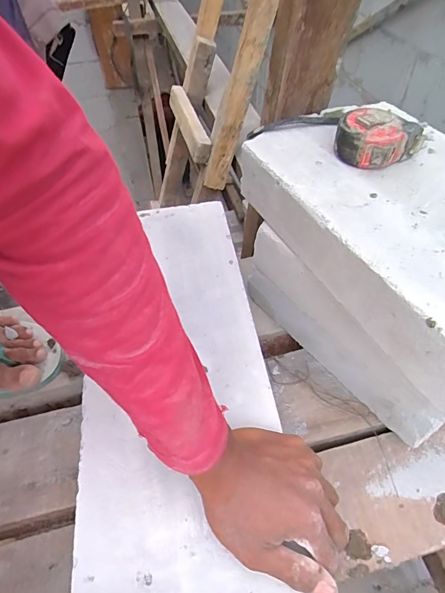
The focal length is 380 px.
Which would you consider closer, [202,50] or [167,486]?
[167,486]

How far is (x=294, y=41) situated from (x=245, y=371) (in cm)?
37.5

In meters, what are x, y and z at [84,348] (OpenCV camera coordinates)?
(-0.092, 0.035, 0.257)

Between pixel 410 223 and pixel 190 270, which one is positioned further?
pixel 190 270

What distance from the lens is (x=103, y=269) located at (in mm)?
227

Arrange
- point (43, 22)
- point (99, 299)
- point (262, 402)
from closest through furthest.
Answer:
point (99, 299)
point (43, 22)
point (262, 402)

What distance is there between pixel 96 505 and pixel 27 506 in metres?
0.126

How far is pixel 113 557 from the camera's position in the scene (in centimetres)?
31.8

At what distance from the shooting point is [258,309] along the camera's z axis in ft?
1.827

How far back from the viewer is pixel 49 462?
0.441 m

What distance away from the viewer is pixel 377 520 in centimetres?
39.6

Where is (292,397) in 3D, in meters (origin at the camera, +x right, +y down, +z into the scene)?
(0.087, 0.125, 0.475)

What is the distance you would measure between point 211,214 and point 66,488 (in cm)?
39.6

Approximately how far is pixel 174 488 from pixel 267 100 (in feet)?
1.568

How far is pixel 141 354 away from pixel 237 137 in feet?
2.505

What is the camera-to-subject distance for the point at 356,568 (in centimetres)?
37.1

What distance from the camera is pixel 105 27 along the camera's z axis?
6.181ft

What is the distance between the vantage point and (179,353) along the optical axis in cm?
28.1

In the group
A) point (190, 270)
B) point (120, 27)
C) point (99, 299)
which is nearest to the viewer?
point (99, 299)

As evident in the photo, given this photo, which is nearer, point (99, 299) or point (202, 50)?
point (99, 299)

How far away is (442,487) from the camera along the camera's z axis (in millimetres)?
412

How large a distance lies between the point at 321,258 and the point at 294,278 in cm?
7.4

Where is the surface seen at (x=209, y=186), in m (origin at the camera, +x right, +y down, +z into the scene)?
(-0.032, -0.279, 0.972)
